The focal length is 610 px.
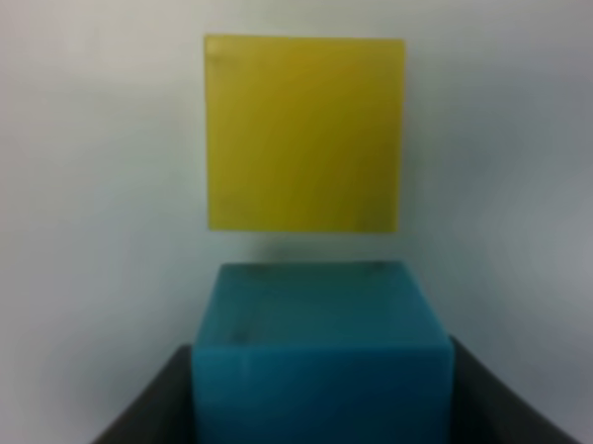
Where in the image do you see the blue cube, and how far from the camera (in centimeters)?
(319, 362), 10.9 centimeters

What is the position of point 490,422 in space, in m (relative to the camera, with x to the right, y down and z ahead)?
(0.033, 0.034, 0.107)

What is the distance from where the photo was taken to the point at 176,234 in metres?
0.16

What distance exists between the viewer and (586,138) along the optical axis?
17.1 centimetres

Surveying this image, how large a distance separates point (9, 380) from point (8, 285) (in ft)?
0.09

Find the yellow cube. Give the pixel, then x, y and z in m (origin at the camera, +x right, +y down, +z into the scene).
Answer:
(304, 132), at (0.002, -0.018, 0.125)

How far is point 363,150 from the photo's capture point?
12.7 centimetres

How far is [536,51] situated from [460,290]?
0.222 feet

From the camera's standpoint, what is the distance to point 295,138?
0.12 metres

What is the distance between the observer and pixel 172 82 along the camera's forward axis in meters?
0.16

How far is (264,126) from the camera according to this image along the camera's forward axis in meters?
0.12

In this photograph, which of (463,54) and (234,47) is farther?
(463,54)

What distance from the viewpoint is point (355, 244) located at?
170 millimetres

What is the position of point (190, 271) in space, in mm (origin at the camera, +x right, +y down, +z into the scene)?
(-29, 13, 167)

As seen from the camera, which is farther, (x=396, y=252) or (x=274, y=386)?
(x=396, y=252)

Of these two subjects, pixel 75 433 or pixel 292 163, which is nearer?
pixel 75 433

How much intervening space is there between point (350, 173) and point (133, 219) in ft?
0.21

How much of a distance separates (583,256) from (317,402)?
4.16 inches

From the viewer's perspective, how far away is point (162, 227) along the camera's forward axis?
16.3cm
